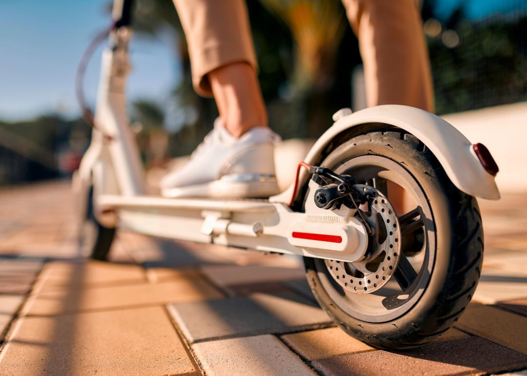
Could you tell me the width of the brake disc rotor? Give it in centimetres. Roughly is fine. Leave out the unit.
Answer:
11
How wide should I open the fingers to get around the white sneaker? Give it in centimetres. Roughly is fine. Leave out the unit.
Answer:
11
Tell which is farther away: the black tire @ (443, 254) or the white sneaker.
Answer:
white sneaker
